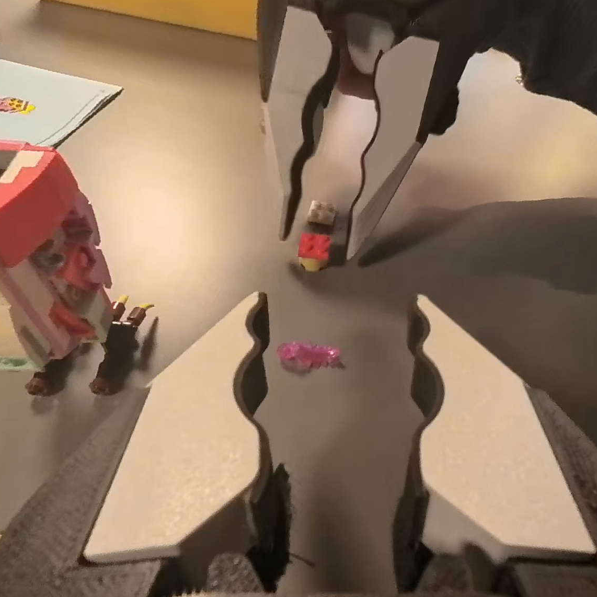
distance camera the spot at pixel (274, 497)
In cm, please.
The depth is 15 centimetres.
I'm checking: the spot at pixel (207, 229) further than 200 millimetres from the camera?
Yes
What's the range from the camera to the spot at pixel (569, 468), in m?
It's 0.07 metres away.
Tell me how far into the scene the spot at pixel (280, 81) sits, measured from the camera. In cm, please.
It's roughly 21 centimetres from the lens.
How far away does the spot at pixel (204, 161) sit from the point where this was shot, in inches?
Estimated at 12 inches.
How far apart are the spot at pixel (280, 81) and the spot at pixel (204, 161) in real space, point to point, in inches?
They're about 4 inches apart.
